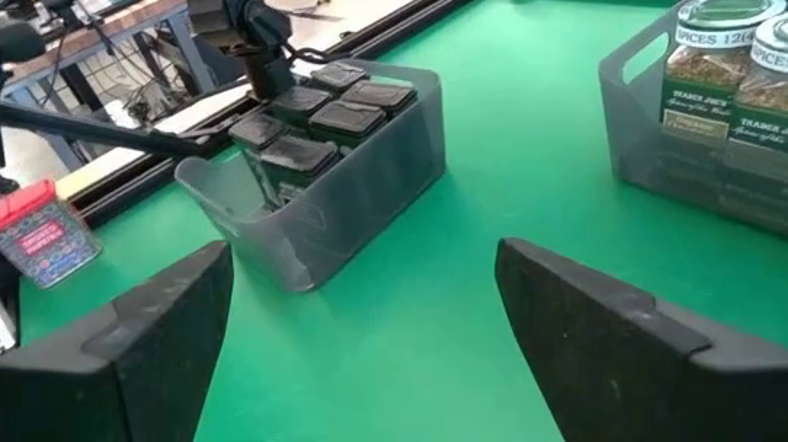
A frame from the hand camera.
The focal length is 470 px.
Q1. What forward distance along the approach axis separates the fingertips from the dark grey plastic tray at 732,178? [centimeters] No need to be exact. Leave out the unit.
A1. 15

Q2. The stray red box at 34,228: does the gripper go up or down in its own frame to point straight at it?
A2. down

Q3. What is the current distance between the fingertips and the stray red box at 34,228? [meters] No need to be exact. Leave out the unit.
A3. 0.42

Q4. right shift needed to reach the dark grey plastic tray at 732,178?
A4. Yes

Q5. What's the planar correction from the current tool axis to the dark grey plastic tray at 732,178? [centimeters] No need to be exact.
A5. 22 right / 4 down

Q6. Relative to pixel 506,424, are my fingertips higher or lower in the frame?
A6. Higher

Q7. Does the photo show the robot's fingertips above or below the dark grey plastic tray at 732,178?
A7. Below

